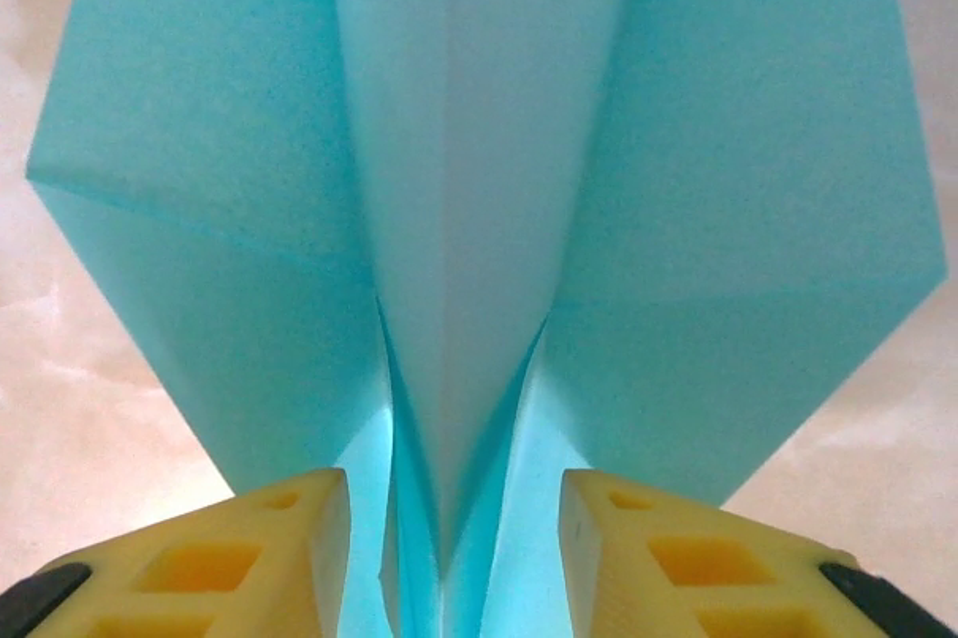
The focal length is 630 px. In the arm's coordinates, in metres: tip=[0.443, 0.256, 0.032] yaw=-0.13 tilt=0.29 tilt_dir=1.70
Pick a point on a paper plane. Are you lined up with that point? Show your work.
Paper plane: pixel (467, 163)
Where the gripper would land: (455, 500)
Gap right in the image ≈ 0.002 m
Gap up in the image ≈ 0.050 m
Image right, in the arm's axes = (cos(yaw), sin(yaw)) = (cos(-0.13), sin(-0.13)) = (0.992, -0.130)
Image up, in the arm's axes = (-sin(yaw), cos(yaw)) = (0.130, 0.992)
Move = gap right × image right + gap up × image up = 0.002 × (0.992, -0.130) + 0.050 × (0.130, 0.992) = (0.008, 0.049) m
Target = tip + move = (0.443, 0.256) + (0.008, 0.049) = (0.451, 0.305) m
Distance to move = √(0.008² + 0.049²) = 0.050 m
Lined up (within 0.02 m)? 0.050 ≥ 0.02, so no
